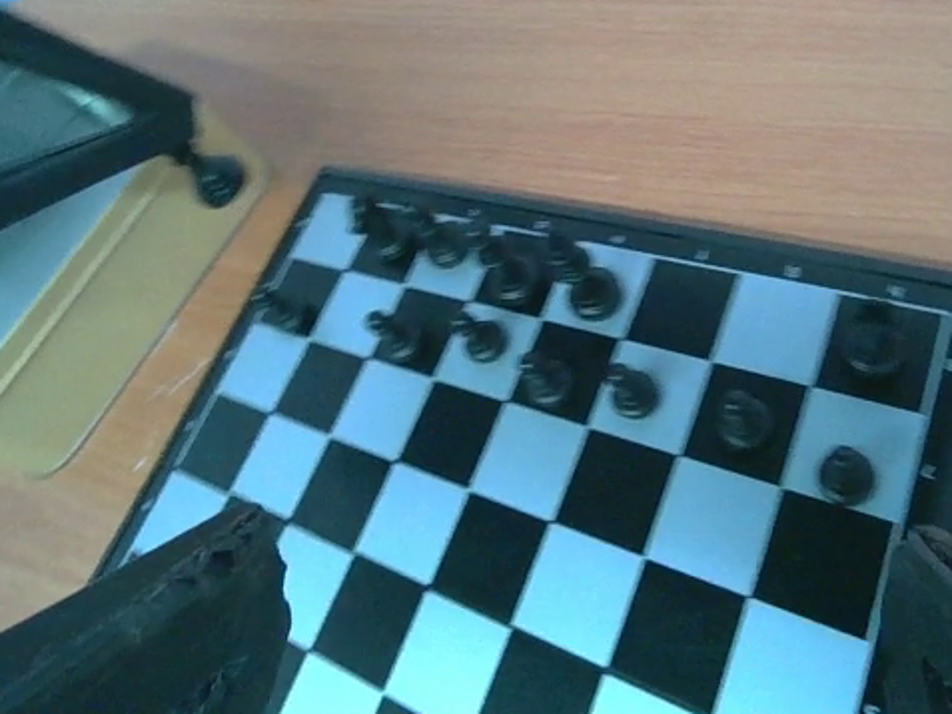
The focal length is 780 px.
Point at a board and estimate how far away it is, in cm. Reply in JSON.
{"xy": [533, 583], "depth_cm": 23.4}
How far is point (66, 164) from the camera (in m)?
0.211
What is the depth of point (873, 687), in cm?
19.4
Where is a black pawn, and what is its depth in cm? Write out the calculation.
Pixel: (845, 469)
Opposite edges: (827, 458), (866, 498)
Apparent span = sqrt((866 - 827)**2 + (498 - 458)**2) = 56 px
True span ~ 1.4 cm
Depth = focal length * true span / apparent span = 780 * 1.4 / 56 = 19.5 cm
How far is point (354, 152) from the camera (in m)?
0.375
